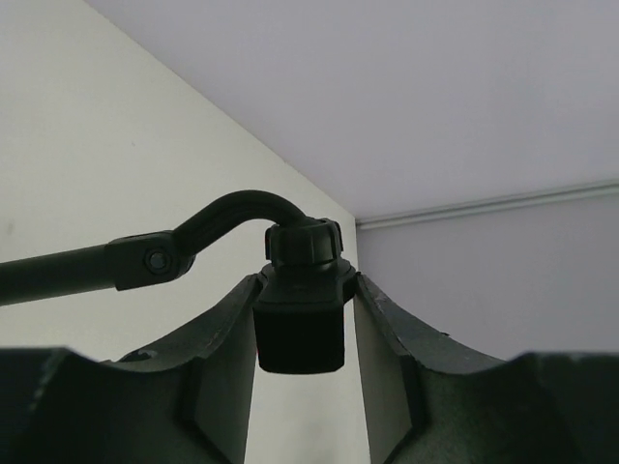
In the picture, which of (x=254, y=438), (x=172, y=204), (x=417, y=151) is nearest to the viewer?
(x=172, y=204)

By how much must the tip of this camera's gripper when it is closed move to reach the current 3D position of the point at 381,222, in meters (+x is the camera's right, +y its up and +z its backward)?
(0.191, 0.059, -0.886)

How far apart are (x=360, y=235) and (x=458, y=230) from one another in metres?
0.261

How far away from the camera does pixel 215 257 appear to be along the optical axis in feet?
1.529

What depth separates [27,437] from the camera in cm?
3.1

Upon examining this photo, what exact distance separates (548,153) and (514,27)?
375 mm

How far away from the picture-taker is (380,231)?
1048mm

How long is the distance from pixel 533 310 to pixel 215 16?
86.4 cm

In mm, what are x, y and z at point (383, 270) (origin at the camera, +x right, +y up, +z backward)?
(192, -86, -1021)

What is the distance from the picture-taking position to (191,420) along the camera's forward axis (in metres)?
0.061

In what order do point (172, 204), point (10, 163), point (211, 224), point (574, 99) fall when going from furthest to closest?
point (574, 99)
point (172, 204)
point (10, 163)
point (211, 224)

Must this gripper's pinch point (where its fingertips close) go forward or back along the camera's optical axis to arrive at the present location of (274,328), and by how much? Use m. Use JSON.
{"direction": "back", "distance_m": 0.044}

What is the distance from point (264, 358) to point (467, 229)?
94.1 cm

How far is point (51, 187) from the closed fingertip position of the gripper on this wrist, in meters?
0.254

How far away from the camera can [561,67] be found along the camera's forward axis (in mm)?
455

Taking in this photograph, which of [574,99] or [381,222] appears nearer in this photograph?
[574,99]

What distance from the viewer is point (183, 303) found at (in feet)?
1.334

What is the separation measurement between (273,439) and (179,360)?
528 millimetres

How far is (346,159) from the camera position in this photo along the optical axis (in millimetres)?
687

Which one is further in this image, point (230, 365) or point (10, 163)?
point (10, 163)

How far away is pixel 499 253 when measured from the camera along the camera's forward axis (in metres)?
0.912

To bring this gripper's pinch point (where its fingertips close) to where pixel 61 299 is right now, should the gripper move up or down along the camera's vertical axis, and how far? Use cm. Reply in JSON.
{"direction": "down", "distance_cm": 3.0}

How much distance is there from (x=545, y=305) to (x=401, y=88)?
2.128 ft

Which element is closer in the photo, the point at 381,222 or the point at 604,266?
the point at 604,266

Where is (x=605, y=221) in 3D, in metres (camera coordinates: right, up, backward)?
(0.648, 0.036, -0.827)

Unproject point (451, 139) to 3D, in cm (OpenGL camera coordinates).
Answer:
(23.1, 16.3, -62.7)

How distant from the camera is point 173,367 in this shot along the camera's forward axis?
59 millimetres
